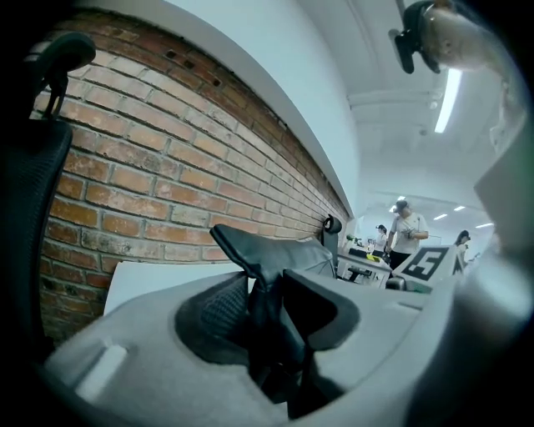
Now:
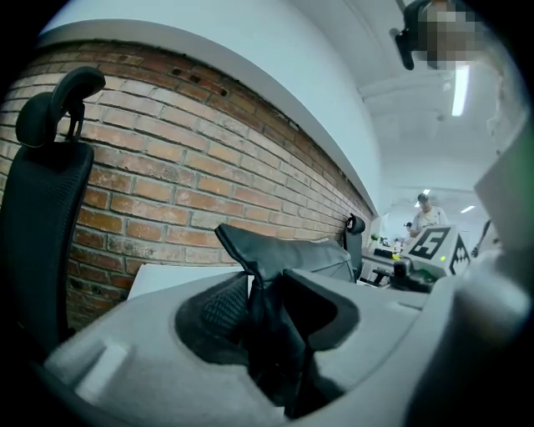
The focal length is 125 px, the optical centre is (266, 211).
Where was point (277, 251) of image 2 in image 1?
[273, 252]
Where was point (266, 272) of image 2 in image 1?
[269, 274]
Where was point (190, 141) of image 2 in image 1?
[176, 129]
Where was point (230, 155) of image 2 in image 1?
[217, 148]
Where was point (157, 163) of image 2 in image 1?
[138, 151]
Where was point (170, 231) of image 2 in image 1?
[149, 226]
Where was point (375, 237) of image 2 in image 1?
[350, 237]
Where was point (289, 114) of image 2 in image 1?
[279, 113]
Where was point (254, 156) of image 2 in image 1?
[241, 151]
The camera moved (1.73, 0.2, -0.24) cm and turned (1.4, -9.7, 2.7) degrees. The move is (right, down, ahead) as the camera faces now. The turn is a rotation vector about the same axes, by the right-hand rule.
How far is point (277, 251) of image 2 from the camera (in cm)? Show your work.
Match in image 1: (273, 252)
Lens distortion: small
Without the rotation = (273, 252) rotated by (-1.4, 9.7, -2.7) degrees = (297, 256)
Shift in x = 297 - 277 = 20 px
Pixels from centre = 297 - 266 = 31 px
Depth = (focal length * move right - pixels from centre * move ahead) / shift = (125 * 1.73 - 31 * (-0.24)) / 20 = (216.25 - (-7.44)) / 20 = 223.69 / 20 = 11.2 cm
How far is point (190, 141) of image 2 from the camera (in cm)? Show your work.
Match in image 1: (176, 129)
Lens distortion: too large to triangulate
Estimated depth ~ 31.7 cm
